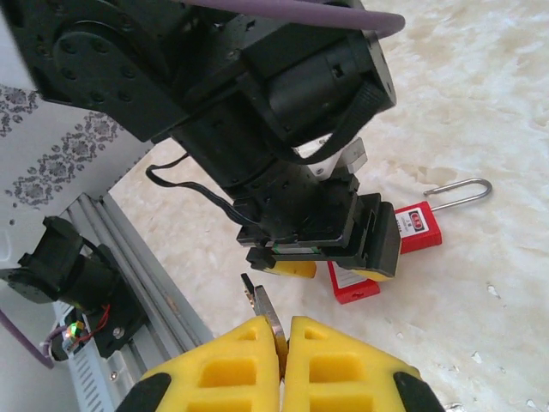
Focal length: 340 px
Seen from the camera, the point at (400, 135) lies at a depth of 402 millimeters.
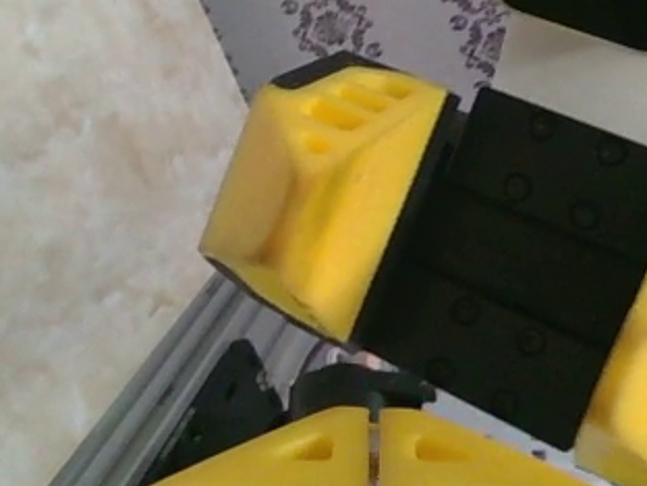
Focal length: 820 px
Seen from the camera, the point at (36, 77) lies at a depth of 463 millimeters.
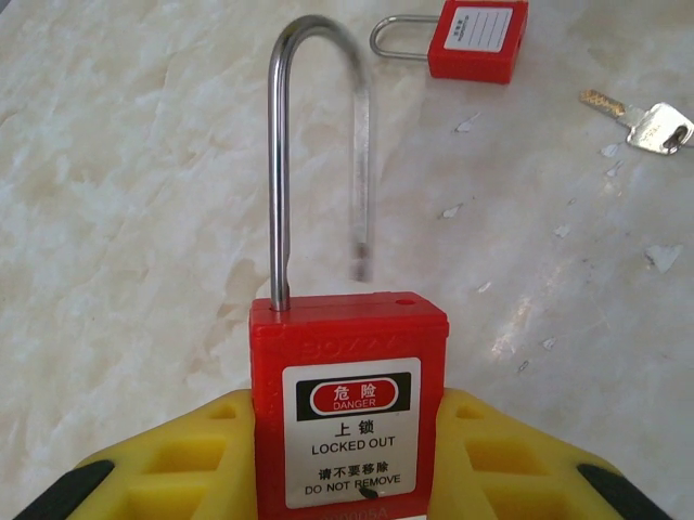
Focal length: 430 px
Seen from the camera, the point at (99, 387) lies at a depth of 272 millimeters.
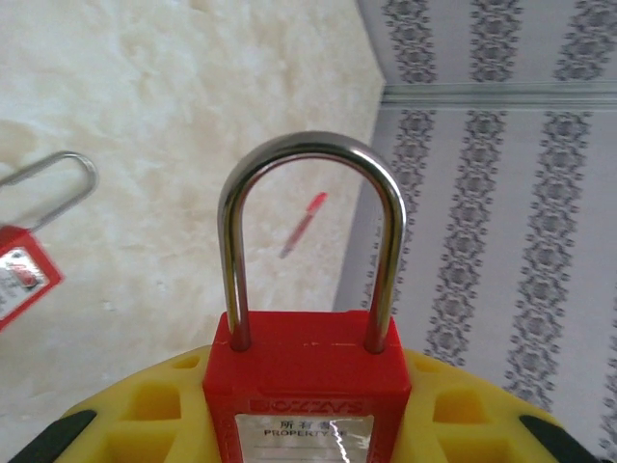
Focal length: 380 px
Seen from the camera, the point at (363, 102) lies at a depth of 695 millimeters.
